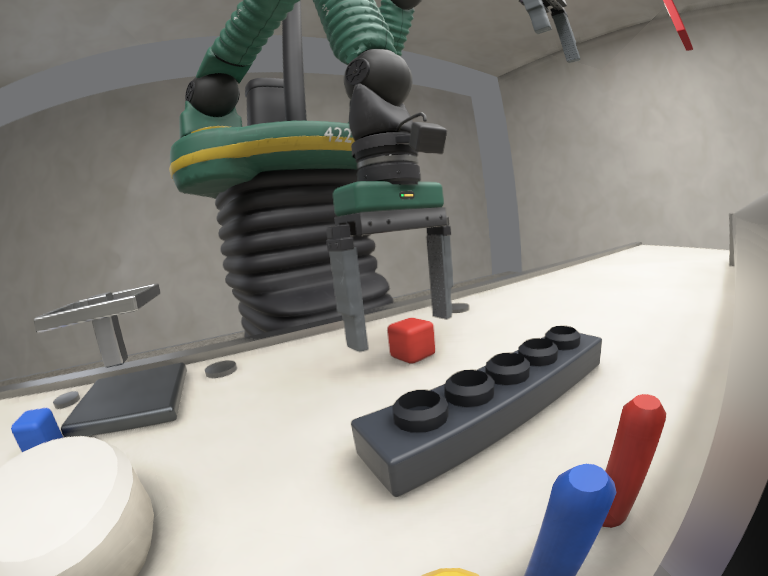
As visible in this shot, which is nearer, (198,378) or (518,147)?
(198,378)

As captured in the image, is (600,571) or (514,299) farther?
(514,299)

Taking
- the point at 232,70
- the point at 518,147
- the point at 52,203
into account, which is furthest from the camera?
the point at 518,147

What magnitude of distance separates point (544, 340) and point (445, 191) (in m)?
4.918

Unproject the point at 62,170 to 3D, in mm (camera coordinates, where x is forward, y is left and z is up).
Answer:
(2245, 3773, 1379)

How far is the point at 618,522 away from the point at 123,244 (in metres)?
4.130

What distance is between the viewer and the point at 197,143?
43.9 centimetres

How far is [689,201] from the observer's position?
2159 millimetres

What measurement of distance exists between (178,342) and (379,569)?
3987mm

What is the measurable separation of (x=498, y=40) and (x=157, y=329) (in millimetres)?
5280

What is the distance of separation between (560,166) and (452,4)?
2.381 metres

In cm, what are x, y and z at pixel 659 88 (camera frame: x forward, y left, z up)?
(205.1, -292.6, 211.9)

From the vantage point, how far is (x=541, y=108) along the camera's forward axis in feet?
11.482

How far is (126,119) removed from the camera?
2575mm

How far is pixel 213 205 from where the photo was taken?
3.285 m

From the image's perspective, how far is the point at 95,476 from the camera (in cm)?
9.3

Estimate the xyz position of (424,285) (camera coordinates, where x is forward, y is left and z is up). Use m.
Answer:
(4.805, -0.606, 0.037)

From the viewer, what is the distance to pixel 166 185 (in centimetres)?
297.6

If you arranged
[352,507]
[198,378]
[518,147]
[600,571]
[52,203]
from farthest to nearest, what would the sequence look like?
[518,147] > [52,203] > [198,378] > [352,507] > [600,571]

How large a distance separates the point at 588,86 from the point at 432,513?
442.5cm

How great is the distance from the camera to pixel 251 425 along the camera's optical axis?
0.735 feet

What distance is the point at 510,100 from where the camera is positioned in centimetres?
389.1

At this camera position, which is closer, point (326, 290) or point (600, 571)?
point (600, 571)
